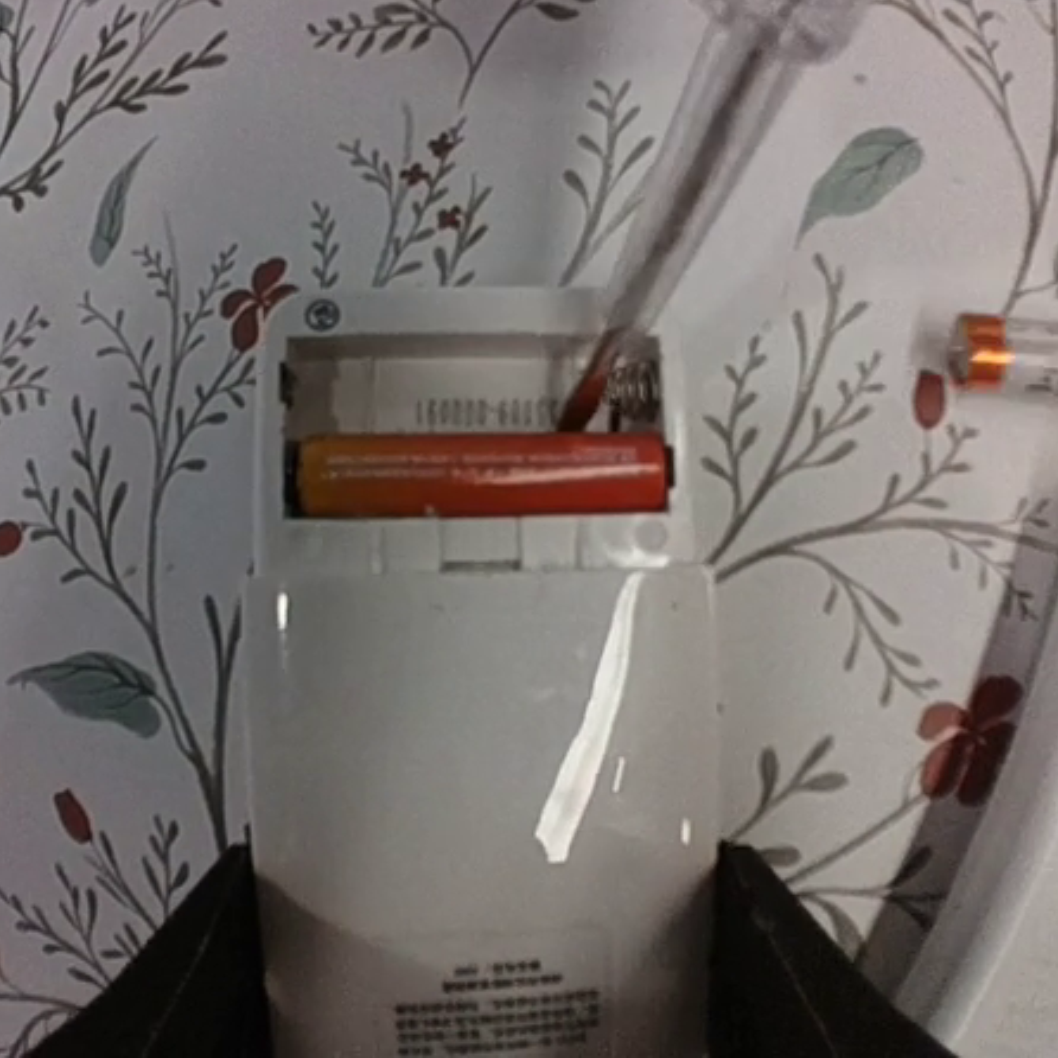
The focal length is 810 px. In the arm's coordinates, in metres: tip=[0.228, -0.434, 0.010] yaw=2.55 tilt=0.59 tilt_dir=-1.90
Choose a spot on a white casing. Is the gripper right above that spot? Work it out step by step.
White casing: at (485, 703)
Going straight down, the gripper lands at: (490, 886)
Offset right in the image ≈ 0.002 m
Offset up in the image ≈ 0.026 m
Image right, in the arm's axes = (cos(yaw), sin(yaw)) = (cos(2.55), sin(2.55)) = (-0.830, 0.558)
Image up, in the arm's axes = (-sin(yaw), cos(yaw)) = (-0.558, -0.830)
Move = offset right × image right + offset up × image up = 0.002 × (-0.830, 0.558) + 0.026 × (-0.558, -0.830) = (-0.016, -0.020) m
Goal = tip + move = (0.228, -0.434) + (-0.016, -0.020) = (0.212, -0.454) m
Length of the move = √((-0.016)² + (-0.020)²) = 0.026 m
Lined up (within 0.02 m)? 0.026 ≥ 0.02, so no
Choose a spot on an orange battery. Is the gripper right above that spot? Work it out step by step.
Orange battery: at (347, 475)
Going straight down, the gripper lands at: (490, 886)
Offset right in the image ≈ -0.014 m
Offset up in the image ≈ 0.052 m
Image right, in the arm's axes = (cos(yaw), sin(yaw)) = (cos(2.55), sin(2.55)) = (-0.830, 0.558)
Image up, in the arm's axes = (-sin(yaw), cos(yaw)) = (-0.558, -0.830)
Move = offset right × image right + offset up × image up = -0.014 × (-0.830, 0.558) + 0.052 × (-0.558, -0.830) = (-0.017, -0.051) m
Goal = tip + move = (0.228, -0.434) + (-0.017, -0.051) = (0.211, -0.485) m
Length of the move = √((-0.017)² + (-0.051)²) = 0.054 m
Lined up (within 0.02 m)? 0.054 ≥ 0.02, so no
